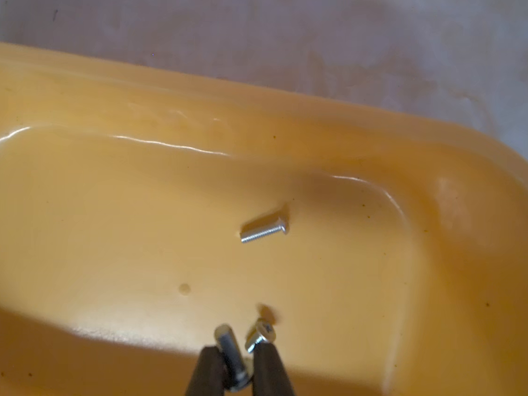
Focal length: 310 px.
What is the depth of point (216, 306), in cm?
15.7
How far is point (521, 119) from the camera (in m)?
0.15
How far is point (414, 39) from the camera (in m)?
0.15
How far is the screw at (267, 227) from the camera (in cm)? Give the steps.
Actual size ≈ 2.3 cm
Edge pixels: (240, 234), (286, 224)
Size in the image = √((286 - 240)² + (234 - 224)²) = 47 px
Distance = focal length · actual size / size in the image = 310 · 2.3 / 47 = 15.2 cm
